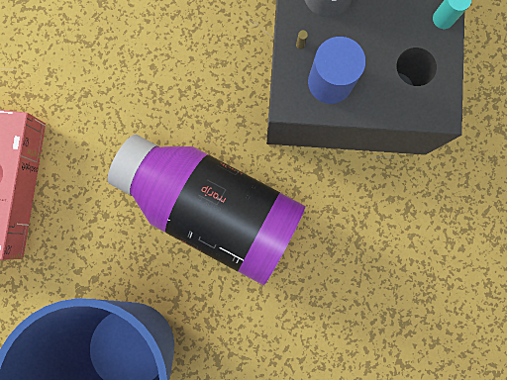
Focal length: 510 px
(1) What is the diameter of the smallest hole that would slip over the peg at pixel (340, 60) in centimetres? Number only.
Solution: 2.2
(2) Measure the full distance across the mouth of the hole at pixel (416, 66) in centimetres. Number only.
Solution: 1.9
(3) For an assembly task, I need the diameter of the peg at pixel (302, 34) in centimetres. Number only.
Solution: 0.4
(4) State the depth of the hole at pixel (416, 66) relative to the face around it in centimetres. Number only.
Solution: 3.6
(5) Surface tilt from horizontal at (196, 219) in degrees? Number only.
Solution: 24
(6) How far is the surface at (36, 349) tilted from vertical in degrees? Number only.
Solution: 7
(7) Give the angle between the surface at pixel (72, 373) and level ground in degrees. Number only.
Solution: 83
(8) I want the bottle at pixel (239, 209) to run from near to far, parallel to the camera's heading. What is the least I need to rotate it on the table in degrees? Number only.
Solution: 61
